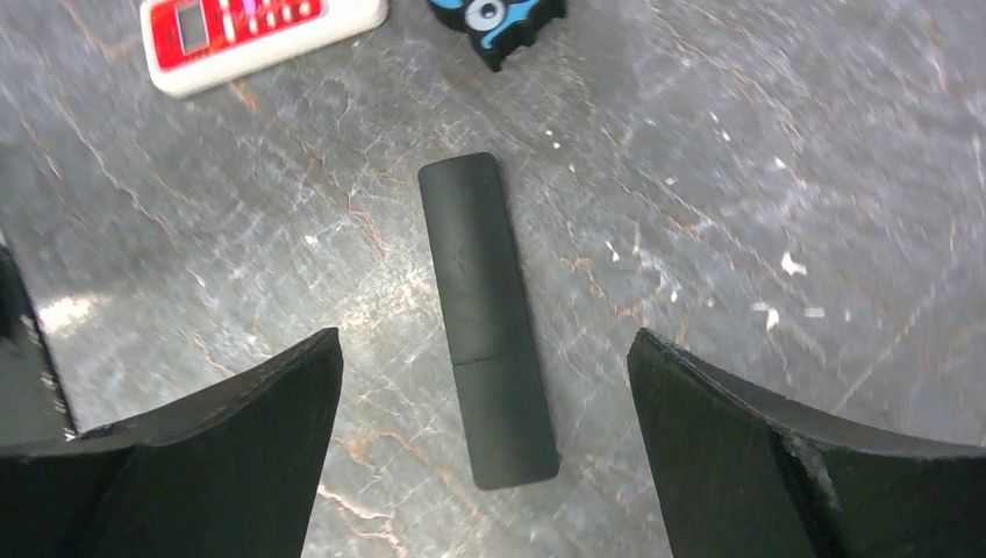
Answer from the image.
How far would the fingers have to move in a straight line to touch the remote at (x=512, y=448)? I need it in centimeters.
roughly 8.9 centimeters

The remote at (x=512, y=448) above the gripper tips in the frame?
no

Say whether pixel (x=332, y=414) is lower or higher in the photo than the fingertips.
lower

